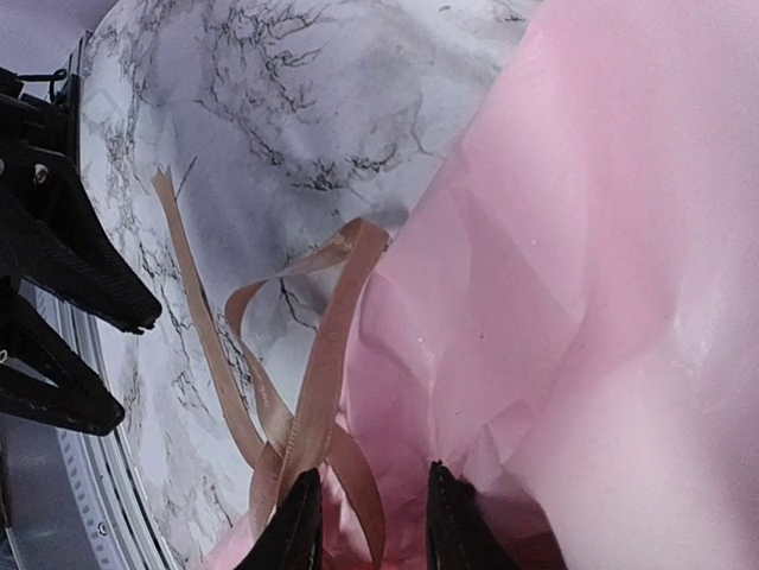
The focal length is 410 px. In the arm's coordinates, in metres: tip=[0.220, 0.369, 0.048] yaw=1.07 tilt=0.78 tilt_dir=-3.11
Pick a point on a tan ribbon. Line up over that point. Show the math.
Tan ribbon: pixel (304, 439)
Going straight down, the gripper lands at: (396, 476)
Gap right in the picture ~ -0.020 m
Gap up in the picture ~ 0.012 m
Picture right, in the arm's axes = (cos(yaw), sin(yaw)) = (cos(1.07), sin(1.07)) = (0.480, 0.877)
Picture up, in the arm's axes = (-sin(yaw), cos(yaw)) = (-0.877, 0.480)
Move = gap right * picture right + gap up * picture up = -0.020 * (0.480, 0.877) + 0.012 * (-0.877, 0.480) = (-0.020, -0.012) m
Goal = tip + move = (0.220, 0.369) + (-0.020, -0.012) = (0.200, 0.357) m
Length of the move = sqrt((-0.020)**2 + (-0.012)**2) = 0.023 m
Already lined up (within 0.02 m)? 0.023 >= 0.02, so no
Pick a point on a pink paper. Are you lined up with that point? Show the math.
Pink paper: pixel (554, 335)
Going straight down, the gripper lands at: (396, 476)
Gap right in the picture ~ 0.043 m
Gap up in the picture ~ 0.037 m
Picture right, in the arm's axes = (cos(yaw), sin(yaw)) = (cos(1.07), sin(1.07)) = (0.480, 0.877)
Picture up, in the arm's axes = (-sin(yaw), cos(yaw)) = (-0.877, 0.480)
Move = gap right * picture right + gap up * picture up = 0.043 * (0.480, 0.877) + 0.037 * (-0.877, 0.480) = (-0.012, 0.055) m
Goal = tip + move = (0.220, 0.369) + (-0.012, 0.055) = (0.208, 0.424) m
Length of the move = sqrt((-0.012)**2 + 0.055**2) = 0.056 m
Lined up (within 0.02 m)? 0.056 >= 0.02, so no
